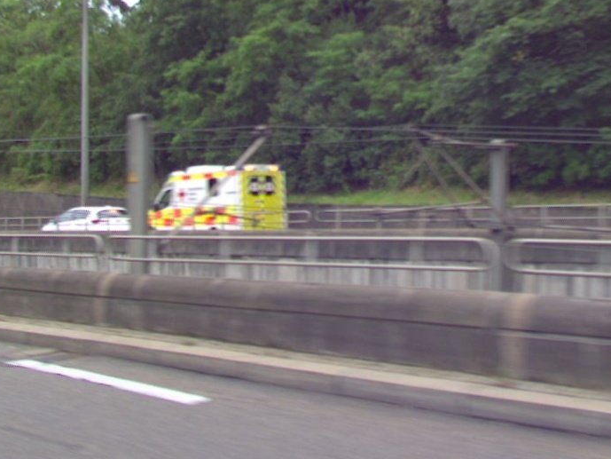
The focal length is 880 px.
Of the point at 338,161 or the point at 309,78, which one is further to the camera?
the point at 309,78

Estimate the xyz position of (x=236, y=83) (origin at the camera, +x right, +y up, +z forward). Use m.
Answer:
(-2.72, 5.66, 35.35)

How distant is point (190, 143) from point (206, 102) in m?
1.88

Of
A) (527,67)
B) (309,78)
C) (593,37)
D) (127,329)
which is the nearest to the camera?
(127,329)

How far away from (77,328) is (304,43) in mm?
27635

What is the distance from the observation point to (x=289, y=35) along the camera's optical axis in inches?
1427

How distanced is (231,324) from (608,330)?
381cm

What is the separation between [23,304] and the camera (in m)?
11.2

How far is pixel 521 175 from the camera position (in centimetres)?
2848

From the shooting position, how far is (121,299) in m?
9.82

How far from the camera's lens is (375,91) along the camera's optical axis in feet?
106

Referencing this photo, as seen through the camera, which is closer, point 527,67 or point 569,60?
point 527,67

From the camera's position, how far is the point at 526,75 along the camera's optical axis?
83.6ft

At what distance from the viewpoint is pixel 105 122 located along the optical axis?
44.7 meters

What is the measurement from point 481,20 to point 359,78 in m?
9.93

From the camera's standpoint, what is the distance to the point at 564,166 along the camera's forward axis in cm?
2705

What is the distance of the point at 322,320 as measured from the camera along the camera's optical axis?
7769mm

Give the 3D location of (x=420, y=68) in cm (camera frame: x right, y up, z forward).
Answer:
(460, 617, 3458)

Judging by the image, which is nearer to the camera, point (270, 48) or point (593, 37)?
point (593, 37)

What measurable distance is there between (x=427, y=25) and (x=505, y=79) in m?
6.97

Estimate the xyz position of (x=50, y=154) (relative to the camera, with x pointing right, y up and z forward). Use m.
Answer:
(-13.59, 3.94, 48.17)

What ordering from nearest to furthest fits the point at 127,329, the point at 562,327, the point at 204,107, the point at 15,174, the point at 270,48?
the point at 562,327
the point at 127,329
the point at 270,48
the point at 204,107
the point at 15,174

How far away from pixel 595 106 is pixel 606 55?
1.47 m
